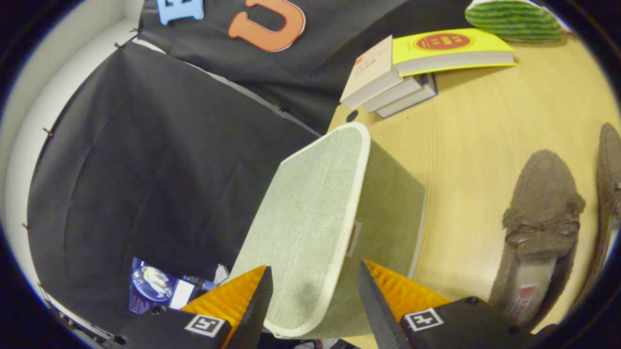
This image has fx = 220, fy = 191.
[request] Where along the depth axis is the wooden bench at (477, 134), counting from the camera, in cm?
[reply] 27.1
[request] what is distance between the spot at (490, 192) and the wooden bench at (477, 134)
Report lengths in cm.
[reply] 12.2
[request] Can you tell how far the spot at (386, 301) is from the camera, in cm?
[reply] 8.5
[request] Would the spot at (490, 192) be farther from the viewpoint than the spot at (154, 85)?
[reply] No.
[request] How far away does the spot at (214, 259) sit from the point where this was shot, in cm?
[reply] 96.7
